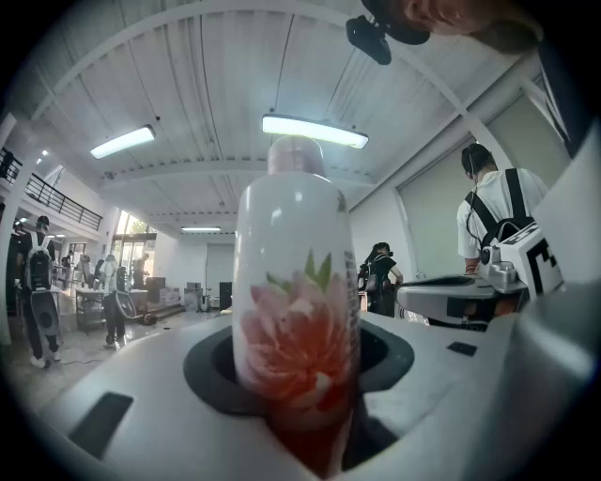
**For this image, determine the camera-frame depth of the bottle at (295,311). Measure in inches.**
1.1

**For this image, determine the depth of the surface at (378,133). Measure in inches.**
61.7

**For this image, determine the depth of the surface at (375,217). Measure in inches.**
108.5

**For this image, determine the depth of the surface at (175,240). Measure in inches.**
166.5

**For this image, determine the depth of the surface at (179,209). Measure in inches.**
116.9

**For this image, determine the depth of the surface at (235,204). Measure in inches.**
126.4

